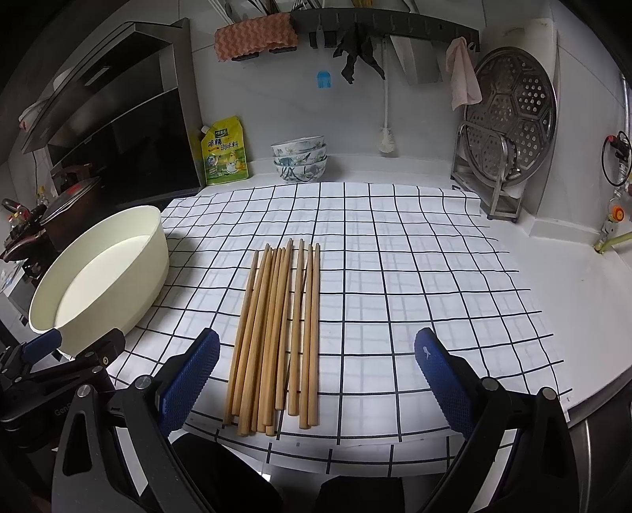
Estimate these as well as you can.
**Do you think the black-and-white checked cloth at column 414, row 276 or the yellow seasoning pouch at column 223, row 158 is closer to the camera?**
The black-and-white checked cloth.

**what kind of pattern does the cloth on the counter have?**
it has a grid of black lines on white.

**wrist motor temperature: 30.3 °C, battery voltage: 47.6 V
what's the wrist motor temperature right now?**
the wrist motor is at 30.3 °C.

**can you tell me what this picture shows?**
a kitchen counter seen from a robot's point of view, with wooden chopsticks laid out on a cloth, a big cream basin to the left, and bowls, a pouch and hanging utensils at the back.

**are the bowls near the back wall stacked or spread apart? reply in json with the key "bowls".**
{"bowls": "stacked"}

